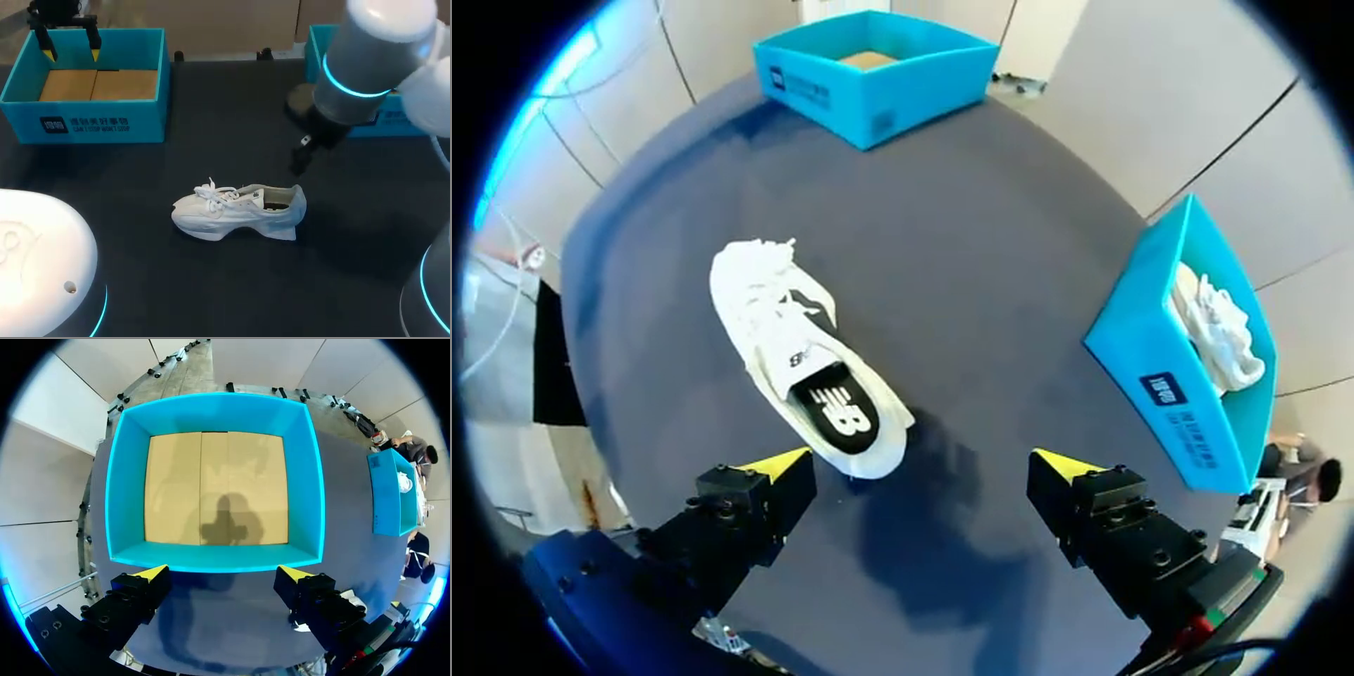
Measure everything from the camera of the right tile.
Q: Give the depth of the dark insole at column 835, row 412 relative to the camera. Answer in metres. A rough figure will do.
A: 0.26 metres
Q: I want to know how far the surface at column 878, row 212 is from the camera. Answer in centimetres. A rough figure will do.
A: 35 centimetres
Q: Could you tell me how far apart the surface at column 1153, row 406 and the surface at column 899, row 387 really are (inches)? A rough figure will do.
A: 13 inches
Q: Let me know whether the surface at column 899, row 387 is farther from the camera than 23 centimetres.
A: yes
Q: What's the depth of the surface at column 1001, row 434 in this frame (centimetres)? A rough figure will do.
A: 31 centimetres
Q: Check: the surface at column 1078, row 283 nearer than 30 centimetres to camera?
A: no
